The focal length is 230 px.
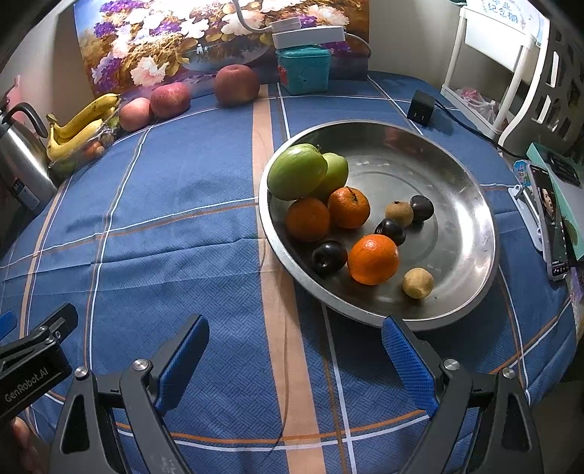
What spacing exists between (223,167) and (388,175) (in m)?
0.187

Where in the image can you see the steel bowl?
[464, 205]

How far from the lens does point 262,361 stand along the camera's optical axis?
0.149 meters

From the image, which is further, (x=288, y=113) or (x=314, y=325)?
(x=288, y=113)

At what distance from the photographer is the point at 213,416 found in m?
0.125

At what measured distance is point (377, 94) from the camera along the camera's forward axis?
355 millimetres

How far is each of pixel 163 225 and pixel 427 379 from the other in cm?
24.9

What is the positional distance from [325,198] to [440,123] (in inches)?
12.14

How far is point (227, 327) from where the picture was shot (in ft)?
0.536

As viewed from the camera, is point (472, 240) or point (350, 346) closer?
point (350, 346)

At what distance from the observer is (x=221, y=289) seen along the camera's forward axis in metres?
0.179

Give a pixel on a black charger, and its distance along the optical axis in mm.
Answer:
[420, 106], 279 mm

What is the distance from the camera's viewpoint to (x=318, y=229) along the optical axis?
180mm

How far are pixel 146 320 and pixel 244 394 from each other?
0.107m

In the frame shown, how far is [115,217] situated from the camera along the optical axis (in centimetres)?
22.9

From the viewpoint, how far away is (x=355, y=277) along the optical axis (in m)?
0.161

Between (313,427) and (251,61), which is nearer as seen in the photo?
(313,427)

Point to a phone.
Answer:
(551, 228)

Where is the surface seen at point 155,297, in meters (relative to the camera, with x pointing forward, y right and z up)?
(0.177, -0.124, -0.052)

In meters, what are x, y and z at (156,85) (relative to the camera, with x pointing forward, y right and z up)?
(0.335, -0.273, 0.314)
